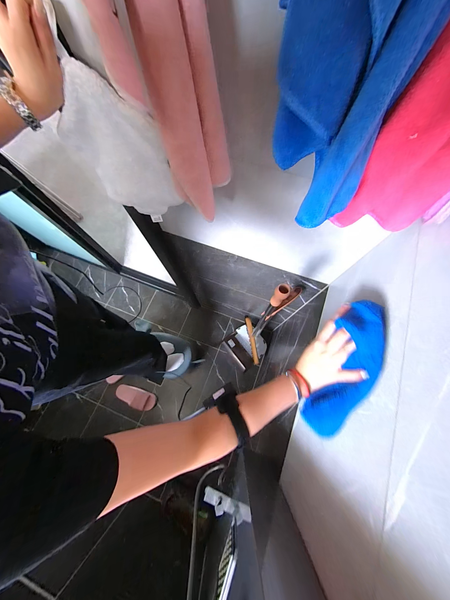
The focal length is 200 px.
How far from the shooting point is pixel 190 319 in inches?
57.37

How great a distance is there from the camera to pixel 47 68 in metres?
0.28

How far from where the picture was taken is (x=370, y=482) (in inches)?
8.98

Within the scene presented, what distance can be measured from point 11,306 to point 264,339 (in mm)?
1196

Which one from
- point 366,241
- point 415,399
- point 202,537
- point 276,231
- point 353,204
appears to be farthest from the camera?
point 202,537

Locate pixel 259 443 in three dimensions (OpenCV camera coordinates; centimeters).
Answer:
(9.3, 38.5, 54.8)

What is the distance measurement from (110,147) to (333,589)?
68.9 centimetres

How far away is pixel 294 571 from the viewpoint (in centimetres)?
39.1

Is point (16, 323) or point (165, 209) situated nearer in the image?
point (16, 323)

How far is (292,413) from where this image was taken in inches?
21.49

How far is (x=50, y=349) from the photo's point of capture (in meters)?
0.24

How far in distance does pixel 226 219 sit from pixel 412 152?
354 mm

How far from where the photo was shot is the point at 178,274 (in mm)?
994

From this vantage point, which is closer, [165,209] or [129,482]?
[129,482]

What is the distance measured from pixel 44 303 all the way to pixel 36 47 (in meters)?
0.33

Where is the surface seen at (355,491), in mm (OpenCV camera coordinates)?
(153, 227, 241)

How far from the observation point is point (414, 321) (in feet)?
0.80

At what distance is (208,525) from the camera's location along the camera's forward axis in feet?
3.15

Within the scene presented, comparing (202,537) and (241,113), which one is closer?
(241,113)

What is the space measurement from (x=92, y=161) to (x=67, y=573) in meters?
1.18

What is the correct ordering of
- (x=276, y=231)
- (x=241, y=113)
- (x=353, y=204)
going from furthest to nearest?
(x=276, y=231) > (x=241, y=113) > (x=353, y=204)

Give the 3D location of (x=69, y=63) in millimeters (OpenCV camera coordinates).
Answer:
(-210, -319, 275)

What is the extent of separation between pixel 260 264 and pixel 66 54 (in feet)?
1.71
